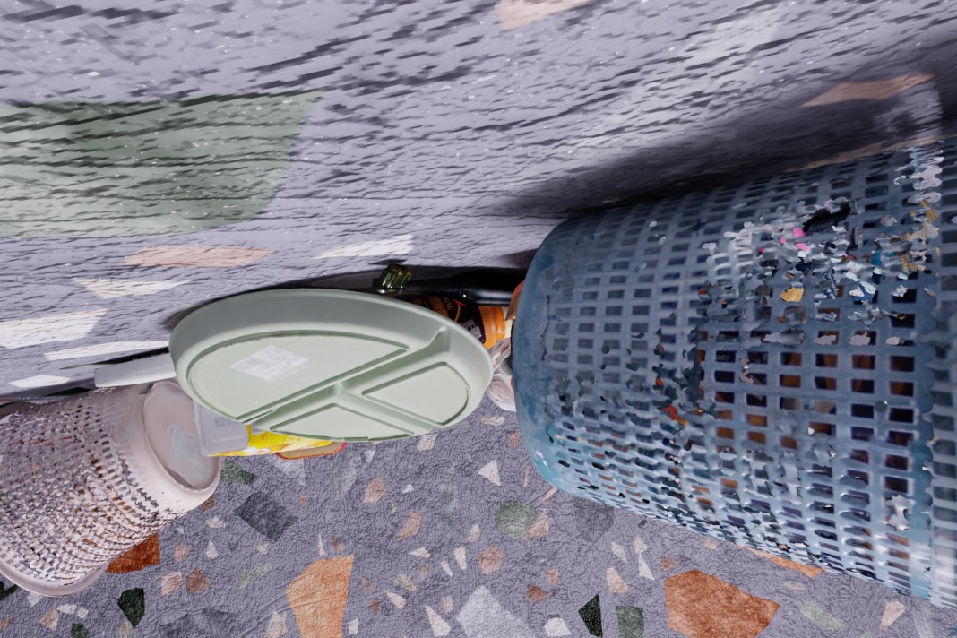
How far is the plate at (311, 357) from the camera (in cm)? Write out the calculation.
Endpoints: (174, 365), (492, 365)
Actual span: about 22.7 cm
Span in pixels = 492 - 174 = 318 px
Focal length: about 820 px
Distance from the camera = focal length * actual span / span in pixels = 820 * 22.7 / 318 = 58.5 cm
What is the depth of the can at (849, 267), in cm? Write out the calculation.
Endpoints: (737, 264), (956, 264)
Actual span: about 16.0 cm
Span in pixels = 956 - 737 = 219 px
Distance from the camera = focal length * actual span / span in pixels = 820 * 16.0 / 219 = 59.9 cm
